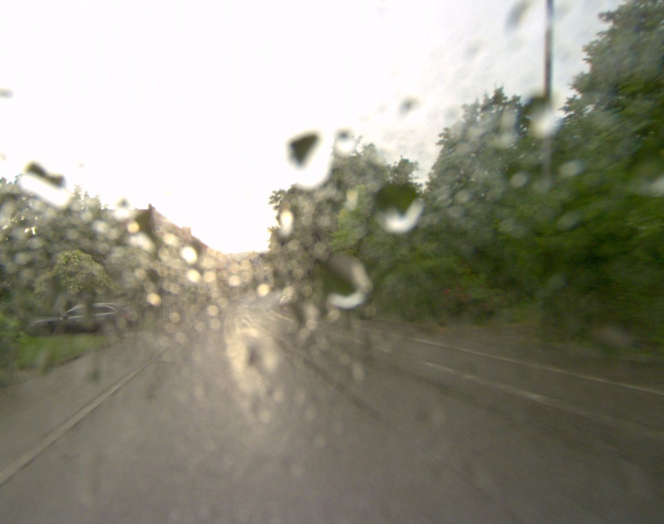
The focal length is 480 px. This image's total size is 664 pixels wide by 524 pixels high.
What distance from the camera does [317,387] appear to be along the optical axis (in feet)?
28.8

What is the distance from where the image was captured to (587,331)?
35.5 feet

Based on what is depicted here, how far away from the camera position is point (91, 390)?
8429mm

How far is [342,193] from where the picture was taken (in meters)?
35.8

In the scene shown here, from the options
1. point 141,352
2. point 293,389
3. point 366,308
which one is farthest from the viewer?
point 366,308

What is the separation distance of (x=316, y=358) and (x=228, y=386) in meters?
4.25

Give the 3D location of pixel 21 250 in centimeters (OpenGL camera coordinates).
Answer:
(-2515, 112, -3483)

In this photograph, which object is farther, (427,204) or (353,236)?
(353,236)

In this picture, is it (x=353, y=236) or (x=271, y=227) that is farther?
(x=271, y=227)

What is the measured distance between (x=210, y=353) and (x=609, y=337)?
9.76m

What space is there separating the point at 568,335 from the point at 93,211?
50.8 metres

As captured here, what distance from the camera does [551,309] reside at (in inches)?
465

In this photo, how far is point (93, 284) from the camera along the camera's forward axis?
2808cm

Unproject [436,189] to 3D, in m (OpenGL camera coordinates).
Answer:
(5.24, 3.92, -29.39)

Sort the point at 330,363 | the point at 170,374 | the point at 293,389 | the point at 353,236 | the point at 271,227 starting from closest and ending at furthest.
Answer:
the point at 293,389 → the point at 170,374 → the point at 330,363 → the point at 353,236 → the point at 271,227

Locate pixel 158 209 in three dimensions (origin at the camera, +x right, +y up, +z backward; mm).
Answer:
(-25397, 7660, -67098)

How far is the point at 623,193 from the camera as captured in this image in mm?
10453

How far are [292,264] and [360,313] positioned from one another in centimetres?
2125

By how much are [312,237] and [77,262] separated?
18.2m

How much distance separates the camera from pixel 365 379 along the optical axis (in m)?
9.50

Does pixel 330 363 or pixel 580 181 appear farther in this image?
pixel 330 363

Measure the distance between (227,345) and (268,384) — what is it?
8127mm

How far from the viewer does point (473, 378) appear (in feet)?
30.4
